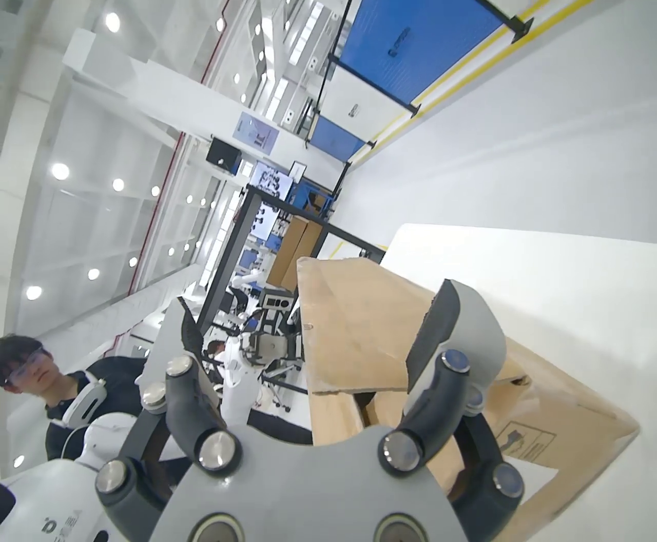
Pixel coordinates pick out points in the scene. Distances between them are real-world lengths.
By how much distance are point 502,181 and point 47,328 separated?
5751 millimetres

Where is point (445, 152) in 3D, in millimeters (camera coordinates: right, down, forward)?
(953, -916, 1847)

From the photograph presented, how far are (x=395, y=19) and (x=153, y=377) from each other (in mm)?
2824

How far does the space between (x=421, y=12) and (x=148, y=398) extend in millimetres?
2733

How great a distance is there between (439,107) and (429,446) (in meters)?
2.98

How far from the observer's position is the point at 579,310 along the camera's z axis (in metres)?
0.25

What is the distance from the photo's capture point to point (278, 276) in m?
0.99

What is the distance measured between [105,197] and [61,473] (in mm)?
4866

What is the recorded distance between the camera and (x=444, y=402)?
0.07 m

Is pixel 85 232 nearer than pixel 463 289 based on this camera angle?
No

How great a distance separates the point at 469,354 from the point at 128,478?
0.10 meters

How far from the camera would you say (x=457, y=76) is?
84.78 inches

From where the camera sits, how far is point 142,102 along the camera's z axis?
339.3 cm

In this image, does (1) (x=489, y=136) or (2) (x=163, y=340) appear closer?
(2) (x=163, y=340)

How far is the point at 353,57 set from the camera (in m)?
2.43

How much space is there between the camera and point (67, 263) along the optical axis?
11.866 ft

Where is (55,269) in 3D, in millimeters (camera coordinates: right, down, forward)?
(-3888, -67, 3461)

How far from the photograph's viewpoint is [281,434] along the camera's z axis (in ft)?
3.13

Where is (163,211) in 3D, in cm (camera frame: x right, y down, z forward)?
(-305.7, -119.1, 478.8)

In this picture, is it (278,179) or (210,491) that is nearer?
(210,491)

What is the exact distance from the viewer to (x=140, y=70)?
10.799 ft

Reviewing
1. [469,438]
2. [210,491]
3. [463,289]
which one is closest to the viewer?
[210,491]

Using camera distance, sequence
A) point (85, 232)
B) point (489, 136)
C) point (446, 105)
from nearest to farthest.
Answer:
1. point (489, 136)
2. point (446, 105)
3. point (85, 232)
